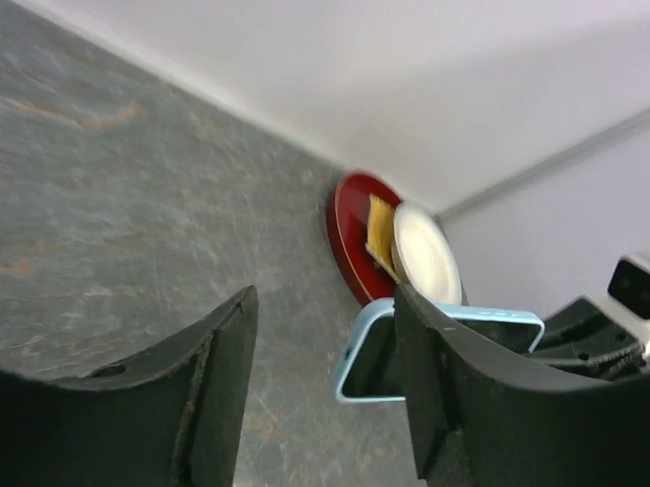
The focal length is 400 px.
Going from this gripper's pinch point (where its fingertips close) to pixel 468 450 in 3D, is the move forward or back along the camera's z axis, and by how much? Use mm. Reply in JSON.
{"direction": "back", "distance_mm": 77}

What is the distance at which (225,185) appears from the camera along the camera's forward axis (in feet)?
1.575

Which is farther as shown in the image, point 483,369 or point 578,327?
point 578,327

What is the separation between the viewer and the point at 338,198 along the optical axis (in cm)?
64.3

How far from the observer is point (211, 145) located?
489 mm

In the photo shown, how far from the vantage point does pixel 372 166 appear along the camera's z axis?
2.571 feet

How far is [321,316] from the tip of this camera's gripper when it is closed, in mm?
372

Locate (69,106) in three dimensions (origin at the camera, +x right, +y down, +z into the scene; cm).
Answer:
(-24.4, -13.0, 36.7)

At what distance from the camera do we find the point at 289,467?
0.386 m

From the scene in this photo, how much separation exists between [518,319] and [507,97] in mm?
538

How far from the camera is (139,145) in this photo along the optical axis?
0.409 meters

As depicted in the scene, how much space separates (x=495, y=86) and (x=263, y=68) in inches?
14.96

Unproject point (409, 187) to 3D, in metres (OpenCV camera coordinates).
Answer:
(0.175, -0.128, 0.884)

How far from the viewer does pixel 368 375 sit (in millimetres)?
243

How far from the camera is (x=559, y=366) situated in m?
0.287

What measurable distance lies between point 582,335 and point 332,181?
453 mm

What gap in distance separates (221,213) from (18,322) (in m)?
0.224

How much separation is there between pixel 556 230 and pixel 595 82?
1.012ft

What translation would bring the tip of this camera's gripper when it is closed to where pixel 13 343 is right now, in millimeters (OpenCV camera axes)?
(-213, 48, 116)

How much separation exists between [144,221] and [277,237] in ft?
0.568

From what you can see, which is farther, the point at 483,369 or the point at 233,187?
the point at 233,187

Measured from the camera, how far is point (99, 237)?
0.338m

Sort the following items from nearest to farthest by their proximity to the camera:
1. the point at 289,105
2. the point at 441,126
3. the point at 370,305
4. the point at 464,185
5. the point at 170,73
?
the point at 370,305 → the point at 170,73 → the point at 289,105 → the point at 441,126 → the point at 464,185

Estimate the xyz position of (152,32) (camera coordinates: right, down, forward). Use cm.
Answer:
(-20.5, -24.5, 45.4)

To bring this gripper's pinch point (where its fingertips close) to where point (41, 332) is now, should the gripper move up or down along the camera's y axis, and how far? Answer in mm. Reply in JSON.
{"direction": "down", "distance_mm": 44}

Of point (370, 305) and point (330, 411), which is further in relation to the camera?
point (330, 411)

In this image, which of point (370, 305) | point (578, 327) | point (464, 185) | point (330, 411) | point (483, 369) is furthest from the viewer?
point (464, 185)
